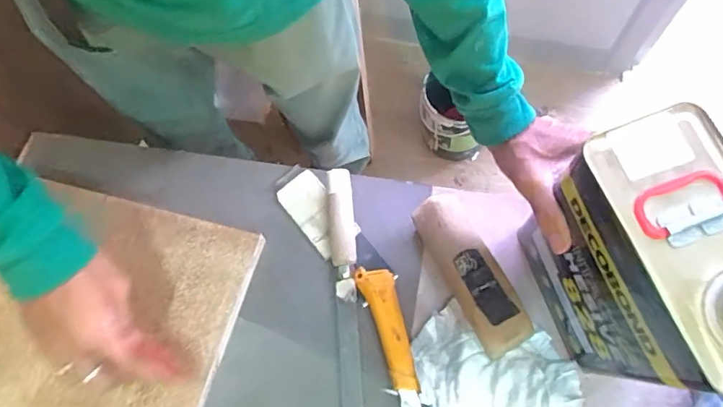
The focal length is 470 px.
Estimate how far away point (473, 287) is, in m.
0.467
